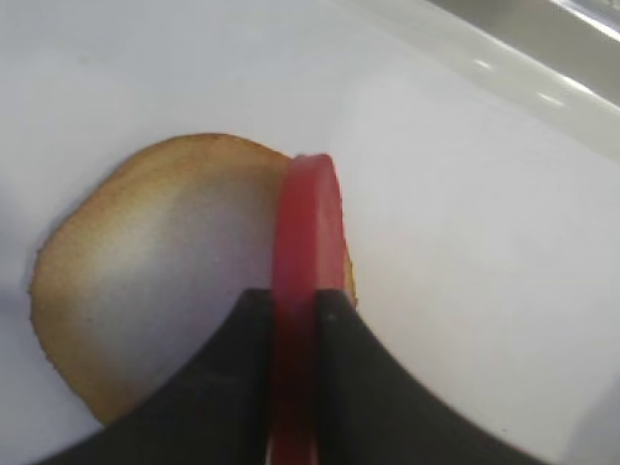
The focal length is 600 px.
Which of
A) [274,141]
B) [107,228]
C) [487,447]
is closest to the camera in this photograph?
[487,447]

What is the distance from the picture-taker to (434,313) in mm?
205

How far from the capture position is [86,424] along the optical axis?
7.72 inches

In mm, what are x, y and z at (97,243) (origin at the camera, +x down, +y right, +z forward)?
(3, -62, 177)

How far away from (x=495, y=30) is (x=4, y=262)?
17.5 cm

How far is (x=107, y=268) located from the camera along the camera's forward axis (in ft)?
0.583

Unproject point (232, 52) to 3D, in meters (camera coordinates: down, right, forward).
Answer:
(-0.058, -0.025, 0.195)

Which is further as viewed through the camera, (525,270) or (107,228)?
(525,270)

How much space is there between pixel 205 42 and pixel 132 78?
26 millimetres

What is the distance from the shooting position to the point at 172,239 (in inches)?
7.06

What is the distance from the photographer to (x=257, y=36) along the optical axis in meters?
0.195

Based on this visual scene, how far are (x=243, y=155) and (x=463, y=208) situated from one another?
0.076 meters

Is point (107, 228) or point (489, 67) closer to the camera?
point (107, 228)

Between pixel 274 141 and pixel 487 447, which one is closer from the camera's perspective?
pixel 487 447

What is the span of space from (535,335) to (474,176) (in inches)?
2.26

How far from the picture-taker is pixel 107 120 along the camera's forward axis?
0.192 meters

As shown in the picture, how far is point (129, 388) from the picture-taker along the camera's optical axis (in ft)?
0.593

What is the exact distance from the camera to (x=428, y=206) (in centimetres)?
20.3

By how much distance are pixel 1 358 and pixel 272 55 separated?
0.130 meters

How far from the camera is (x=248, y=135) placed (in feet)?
0.644

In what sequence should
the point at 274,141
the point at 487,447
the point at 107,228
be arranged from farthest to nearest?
the point at 274,141, the point at 107,228, the point at 487,447

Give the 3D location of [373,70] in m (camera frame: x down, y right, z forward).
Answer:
(-0.054, 0.021, 0.199)
